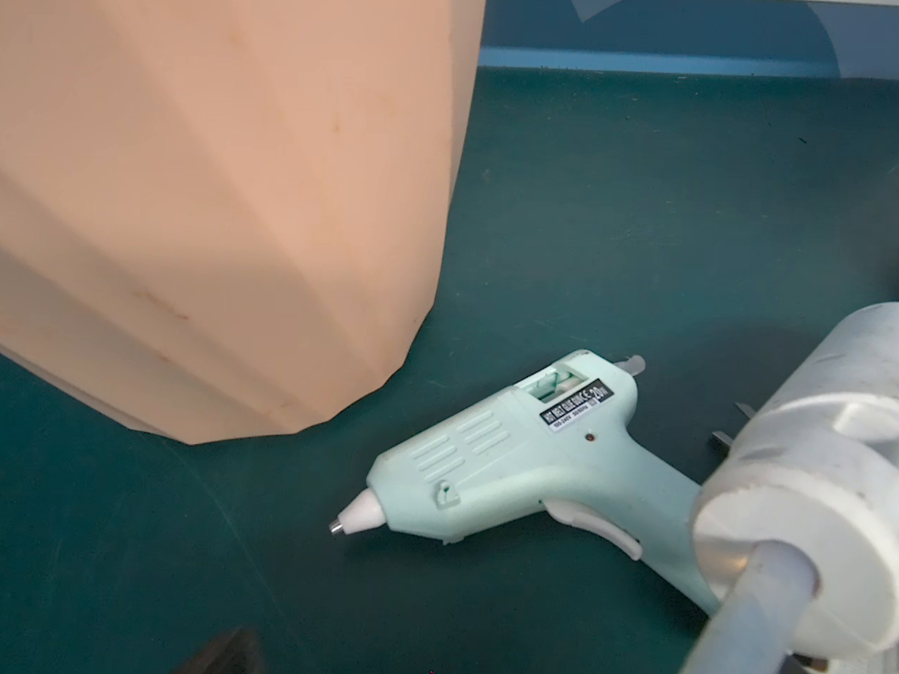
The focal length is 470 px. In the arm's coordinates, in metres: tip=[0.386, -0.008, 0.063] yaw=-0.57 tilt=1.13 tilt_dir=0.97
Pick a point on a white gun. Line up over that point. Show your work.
White gun: at (886, 494)
Where the gripper would land: (481, 671)
Error right in the picture ≈ 0.065 m
Error up in the picture ≈ 0.015 m
Picture right, in the arm's axes = (cos(yaw), sin(yaw)) = (cos(-0.57), sin(-0.57)) = (0.842, -0.540)
Picture up, in the arm's axes = (-sin(yaw), cos(yaw)) = (0.540, 0.842)
Move = error right * picture right + error up * picture up = 0.065 * (0.842, -0.540) + 0.015 * (0.540, 0.842) = (0.063, -0.022) m
Goal = tip + move = (0.386, -0.008) + (0.063, -0.022) = (0.449, -0.030) m
Length of the move = sqrt(0.063^2 + (-0.022)^2) = 0.067 m
Lined up to begin with (within 0.02 m)? 0.067 >= 0.02, so no
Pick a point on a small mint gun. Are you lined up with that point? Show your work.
Small mint gun: at (520, 449)
Where the gripper would land: (481, 671)
Error right in the picture ≈ 0.010 m
Error up in the picture ≈ 0.053 m
Picture right, in the arm's axes = (cos(yaw), sin(yaw)) = (cos(-0.57), sin(-0.57)) = (0.842, -0.540)
Picture up, in the arm's axes = (-sin(yaw), cos(yaw)) = (0.540, 0.842)
Move = error right * picture right + error up * picture up = 0.010 * (0.842, -0.540) + 0.053 * (0.540, 0.842) = (0.037, 0.039) m
Goal = tip + move = (0.386, -0.008) + (0.037, 0.039) = (0.423, 0.031) m
Length of the move = sqrt(0.037^2 + 0.039^2) = 0.054 m
Lined up (within 0.02 m)? 0.054 >= 0.02, so no
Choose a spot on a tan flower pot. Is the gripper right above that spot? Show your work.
Tan flower pot: at (118, 128)
Where the gripper would land: (481, 671)
Error right in the picture ≈ -0.055 m
Error up in the picture ≈ 0.045 m
Picture right, in the arm's axes = (cos(yaw), sin(yaw)) = (cos(-0.57), sin(-0.57)) = (0.842, -0.540)
Picture up, in the arm's axes = (-sin(yaw), cos(yaw)) = (0.540, 0.842)
Move = error right * picture right + error up * picture up = -0.055 * (0.842, -0.540) + 0.045 * (0.540, 0.842) = (-0.022, 0.068) m
Goal = tip + move = (0.386, -0.008) + (-0.022, 0.068) = (0.364, 0.060) m
Length of the move = sqrt((-0.022)^2 + 0.068^2) = 0.071 m
Lined up (within 0.02 m)? 0.071 >= 0.02, so no
